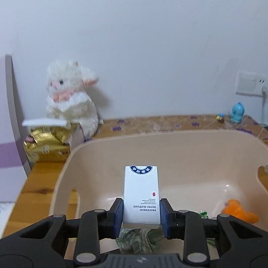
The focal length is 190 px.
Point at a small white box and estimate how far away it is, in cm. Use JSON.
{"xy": [141, 195], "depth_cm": 15.4}
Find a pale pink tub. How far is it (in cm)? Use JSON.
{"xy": [192, 141], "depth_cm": 30.2}
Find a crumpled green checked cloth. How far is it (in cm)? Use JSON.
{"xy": [139, 242], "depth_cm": 22.8}
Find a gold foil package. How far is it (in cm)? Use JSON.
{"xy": [48, 146], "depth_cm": 41.8}
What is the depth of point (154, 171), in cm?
17.2
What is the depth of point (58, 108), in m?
0.460
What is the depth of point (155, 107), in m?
0.634
